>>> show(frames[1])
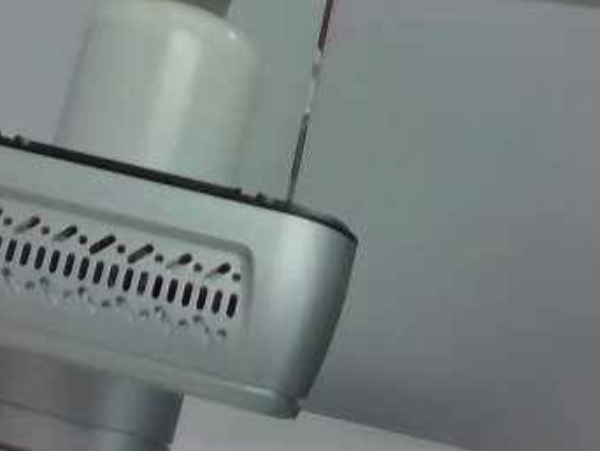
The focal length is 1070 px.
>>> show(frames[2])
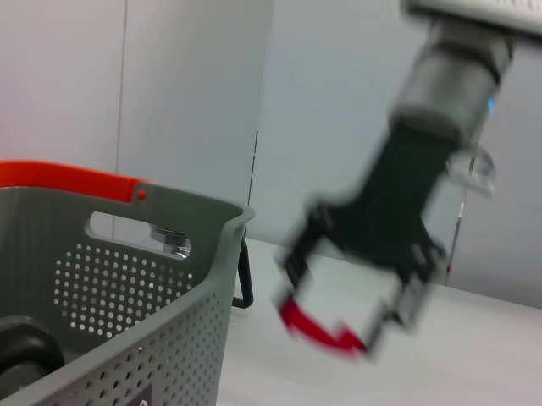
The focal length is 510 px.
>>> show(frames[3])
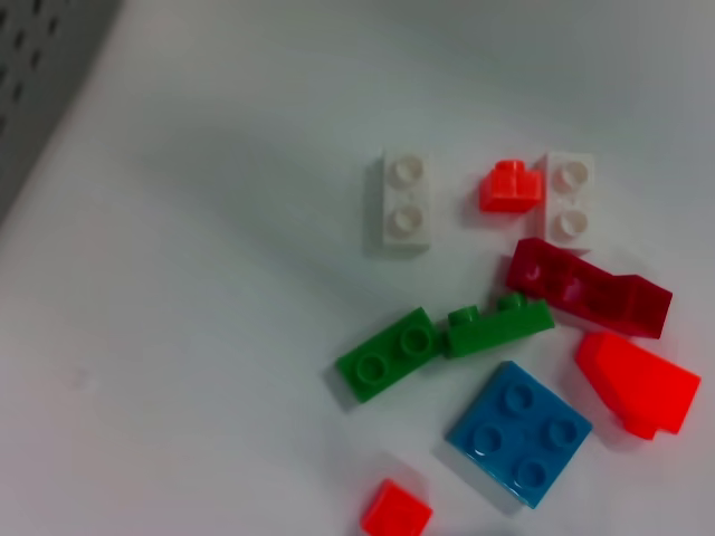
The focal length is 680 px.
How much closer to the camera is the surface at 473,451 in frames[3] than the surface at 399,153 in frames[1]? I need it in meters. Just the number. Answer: 0.684
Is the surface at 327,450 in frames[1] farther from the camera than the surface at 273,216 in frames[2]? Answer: no
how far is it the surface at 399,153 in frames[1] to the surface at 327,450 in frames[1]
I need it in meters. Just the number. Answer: 0.247
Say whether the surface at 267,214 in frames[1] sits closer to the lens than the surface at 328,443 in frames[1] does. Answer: yes
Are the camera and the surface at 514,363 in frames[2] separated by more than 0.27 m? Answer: yes
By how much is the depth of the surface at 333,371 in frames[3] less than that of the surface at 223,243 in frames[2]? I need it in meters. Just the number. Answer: 0.143
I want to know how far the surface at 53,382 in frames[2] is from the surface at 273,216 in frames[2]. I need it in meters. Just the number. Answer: 0.802
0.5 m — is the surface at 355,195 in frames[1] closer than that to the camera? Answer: no
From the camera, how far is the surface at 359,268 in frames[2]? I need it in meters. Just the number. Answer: 0.906
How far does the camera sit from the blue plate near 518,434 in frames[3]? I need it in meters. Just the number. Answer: 0.201
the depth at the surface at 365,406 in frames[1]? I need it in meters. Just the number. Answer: 0.921
